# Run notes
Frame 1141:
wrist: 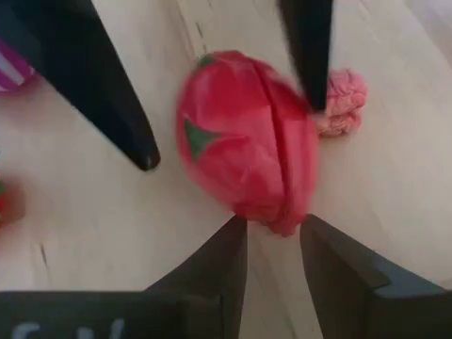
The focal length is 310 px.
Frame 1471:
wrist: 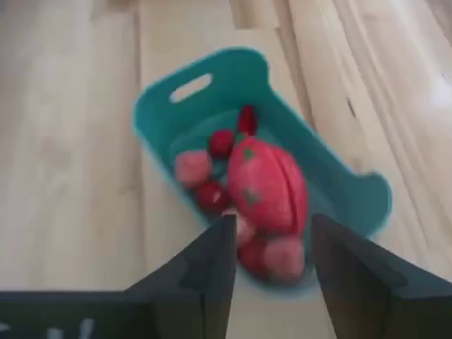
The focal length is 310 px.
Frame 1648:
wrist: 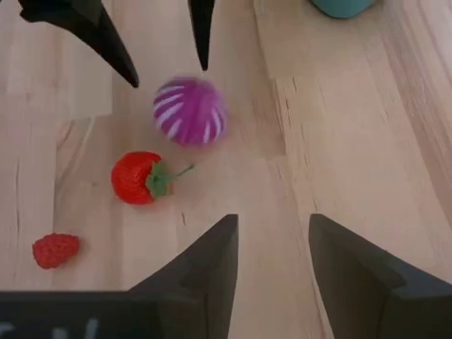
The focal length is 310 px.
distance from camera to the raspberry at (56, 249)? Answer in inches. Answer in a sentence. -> The estimated depth of the raspberry at (56, 249) from the camera is 8.4 inches.
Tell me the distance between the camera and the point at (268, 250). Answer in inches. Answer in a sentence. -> From the viewpoint of this photo, the point at (268, 250) is 8.7 inches away.
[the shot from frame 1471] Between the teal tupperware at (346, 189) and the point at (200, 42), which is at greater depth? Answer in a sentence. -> Of the teal tupperware at (346, 189) and the point at (200, 42), the one with the larger depth is the point at (200, 42).
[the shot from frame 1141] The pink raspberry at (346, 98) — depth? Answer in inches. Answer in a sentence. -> The pink raspberry at (346, 98) is at a depth of 4.5 inches.
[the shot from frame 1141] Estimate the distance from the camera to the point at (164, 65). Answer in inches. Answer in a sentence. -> The range from the camera to the point at (164, 65) is 6.2 inches.
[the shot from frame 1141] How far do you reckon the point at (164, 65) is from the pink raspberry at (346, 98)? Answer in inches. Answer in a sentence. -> Measured in 3D, the distance from the point at (164, 65) to the pink raspberry at (346, 98) is 3.6 inches.
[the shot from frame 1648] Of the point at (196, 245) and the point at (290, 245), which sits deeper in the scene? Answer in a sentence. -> Between the point at (196, 245) and the point at (290, 245), the more distant from the lens is the point at (290, 245).
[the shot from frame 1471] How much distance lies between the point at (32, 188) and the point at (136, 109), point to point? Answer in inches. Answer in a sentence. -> The distance of the point at (32, 188) from the point at (136, 109) is about 4.1 inches.
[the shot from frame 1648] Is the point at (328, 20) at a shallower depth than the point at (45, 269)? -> No.
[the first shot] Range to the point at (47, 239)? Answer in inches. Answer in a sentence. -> The distance from the camera to the point at (47, 239) is 5.3 inches.
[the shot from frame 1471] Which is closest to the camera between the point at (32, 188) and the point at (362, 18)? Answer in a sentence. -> Of the point at (32, 188) and the point at (362, 18), the one in front from the camera's view is the point at (32, 188).
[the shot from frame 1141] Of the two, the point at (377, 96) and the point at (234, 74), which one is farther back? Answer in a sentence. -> Of the point at (377, 96) and the point at (234, 74), the camera is farther from the point at (377, 96).
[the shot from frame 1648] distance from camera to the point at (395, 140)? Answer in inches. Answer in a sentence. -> In camera coordinates, the point at (395, 140) has a depth of 9.6 inches.
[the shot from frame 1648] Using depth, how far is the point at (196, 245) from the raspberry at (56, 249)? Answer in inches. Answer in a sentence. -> The distance separating the point at (196, 245) and the raspberry at (56, 249) is roughly 6.9 inches.
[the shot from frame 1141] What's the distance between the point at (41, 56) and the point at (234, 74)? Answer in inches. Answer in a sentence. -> In the real scene, the point at (41, 56) and the point at (234, 74) are separated by 2.0 inches, point to point.
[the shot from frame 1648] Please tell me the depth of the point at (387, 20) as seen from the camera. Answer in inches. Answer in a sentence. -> Looking through the camera, the point at (387, 20) is about 11.3 inches away.
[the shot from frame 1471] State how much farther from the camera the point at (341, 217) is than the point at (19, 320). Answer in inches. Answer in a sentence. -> The front-to-back separation from the point at (19, 320) back to the point at (341, 217) is 6.6 inches.
